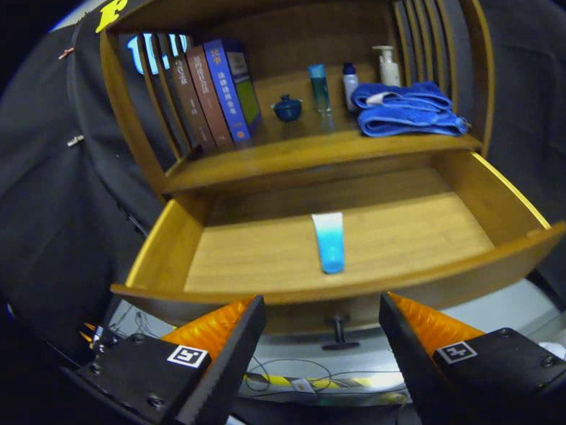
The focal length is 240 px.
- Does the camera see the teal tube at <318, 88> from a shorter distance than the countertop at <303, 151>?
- no
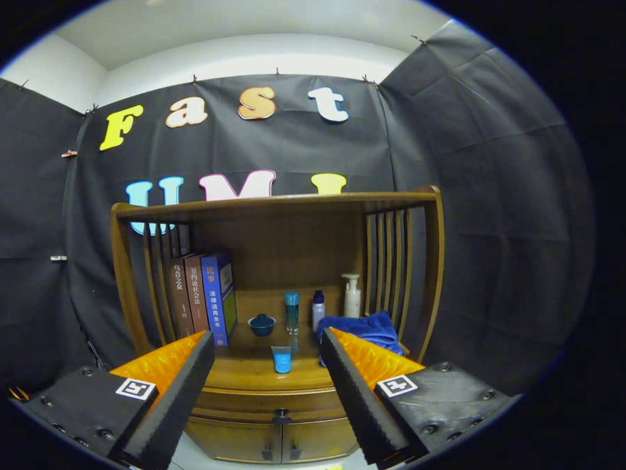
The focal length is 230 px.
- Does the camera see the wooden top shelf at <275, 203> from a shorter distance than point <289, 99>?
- yes
